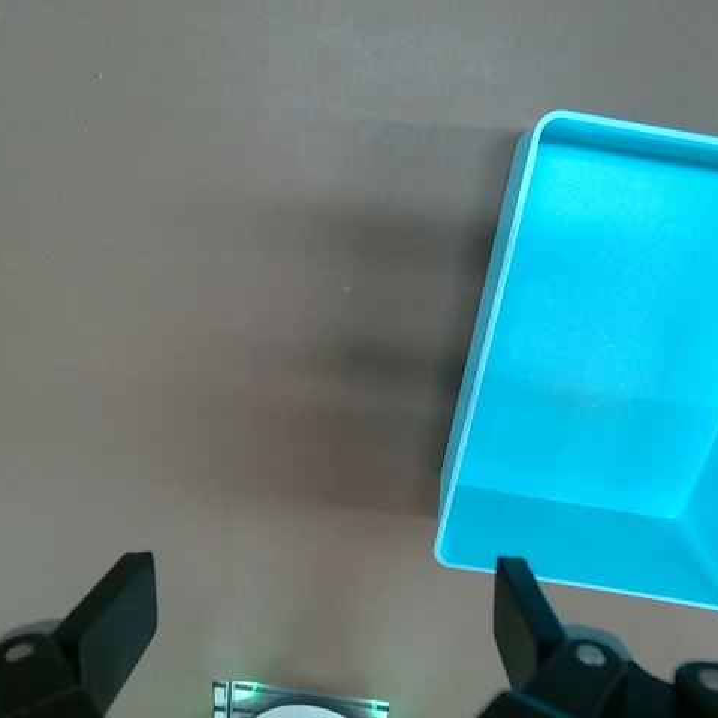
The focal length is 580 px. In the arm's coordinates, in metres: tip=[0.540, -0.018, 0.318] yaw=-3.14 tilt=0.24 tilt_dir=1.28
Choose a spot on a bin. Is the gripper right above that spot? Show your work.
Bin: pixel (590, 531)
Where the gripper would land: (379, 299)
Error right in the image: about 0.180 m
Error up in the image: about -0.190 m
Image right, in the arm's axes = (cos(yaw), sin(yaw)) = (cos(-3.14), sin(-3.14)) = (-1.000, -0.002)
Image up, in the arm's axes = (-sin(yaw), cos(yaw)) = (0.002, -1.000)
Move = error right * image right + error up * image up = 0.180 * (-1.000, -0.002) + (-0.190) * (0.002, -1.000) = (-0.180, 0.190) m
Goal = tip + move = (0.540, -0.018) + (-0.180, 0.190) = (0.360, 0.172) m
Distance to move = sqrt((-0.180)^2 + 0.190^2) = 0.262 m
Lined up (within 0.02 m)? 0.262 >= 0.02, so no
